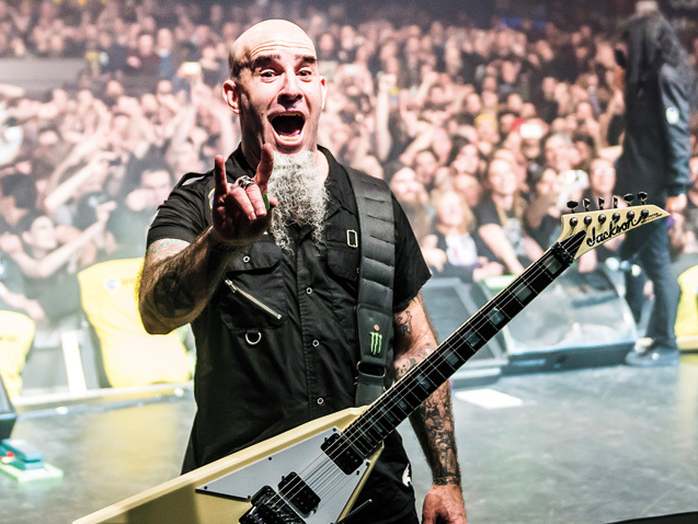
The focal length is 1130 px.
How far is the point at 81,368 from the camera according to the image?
7200mm

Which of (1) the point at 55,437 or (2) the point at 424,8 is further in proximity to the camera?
(2) the point at 424,8

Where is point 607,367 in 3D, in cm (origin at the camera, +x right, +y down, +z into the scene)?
(181, 74, 803)

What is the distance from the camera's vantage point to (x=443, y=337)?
21.9 feet

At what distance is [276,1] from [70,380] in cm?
297

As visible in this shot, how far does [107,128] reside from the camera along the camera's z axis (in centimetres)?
737

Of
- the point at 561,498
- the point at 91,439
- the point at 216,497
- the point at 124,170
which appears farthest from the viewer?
the point at 124,170

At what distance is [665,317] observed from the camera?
827 cm

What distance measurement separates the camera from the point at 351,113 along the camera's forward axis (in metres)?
8.04

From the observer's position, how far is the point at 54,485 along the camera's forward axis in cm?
526

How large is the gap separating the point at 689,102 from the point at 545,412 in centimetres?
315

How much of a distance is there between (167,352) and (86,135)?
1512 millimetres

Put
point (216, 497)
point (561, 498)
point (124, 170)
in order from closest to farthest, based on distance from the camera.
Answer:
point (216, 497)
point (561, 498)
point (124, 170)

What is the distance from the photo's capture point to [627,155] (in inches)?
339

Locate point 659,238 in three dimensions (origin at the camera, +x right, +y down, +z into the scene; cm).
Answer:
(223, -17, 829)

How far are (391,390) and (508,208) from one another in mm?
6394

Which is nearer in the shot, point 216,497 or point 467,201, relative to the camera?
point 216,497

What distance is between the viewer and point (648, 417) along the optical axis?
6638 mm

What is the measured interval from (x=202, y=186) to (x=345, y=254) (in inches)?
13.1

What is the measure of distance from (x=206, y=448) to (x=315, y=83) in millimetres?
758

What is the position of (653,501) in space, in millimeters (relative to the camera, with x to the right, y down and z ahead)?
(1350, 1064, 5095)

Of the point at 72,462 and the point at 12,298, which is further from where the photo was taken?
the point at 12,298

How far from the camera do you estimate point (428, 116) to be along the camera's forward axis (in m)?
8.26
